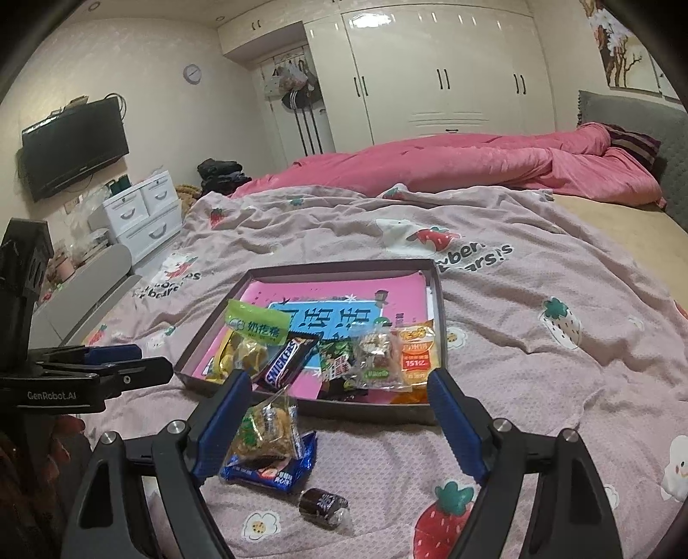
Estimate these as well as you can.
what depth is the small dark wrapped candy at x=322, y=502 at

Approximately 14.7 cm.

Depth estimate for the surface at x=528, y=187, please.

Approximately 63.7 cm.

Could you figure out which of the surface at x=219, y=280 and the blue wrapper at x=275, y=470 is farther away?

The surface at x=219, y=280.

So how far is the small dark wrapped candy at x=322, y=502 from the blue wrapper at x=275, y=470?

Approximately 4.9 cm.

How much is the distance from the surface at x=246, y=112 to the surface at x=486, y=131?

Approximately 266.8 cm.

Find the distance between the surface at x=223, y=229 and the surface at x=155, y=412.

Approximately 58.0 cm.

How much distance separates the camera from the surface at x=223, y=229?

Approximately 69.9 cm.

